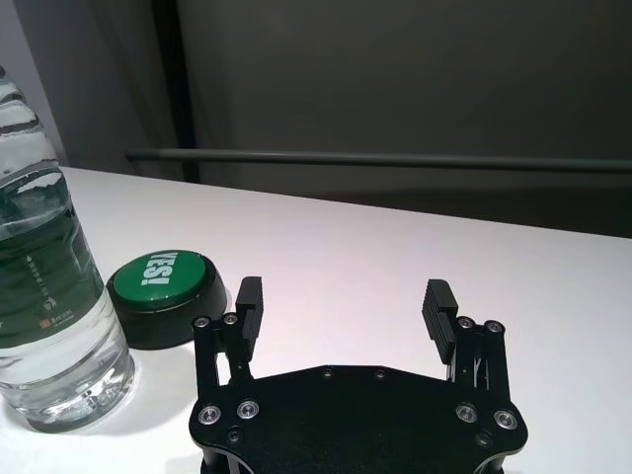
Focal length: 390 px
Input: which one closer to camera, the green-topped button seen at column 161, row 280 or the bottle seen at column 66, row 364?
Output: bottle
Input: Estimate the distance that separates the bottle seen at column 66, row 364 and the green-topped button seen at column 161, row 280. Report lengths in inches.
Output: 2.9
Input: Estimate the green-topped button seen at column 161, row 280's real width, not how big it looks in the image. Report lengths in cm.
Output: 5.9
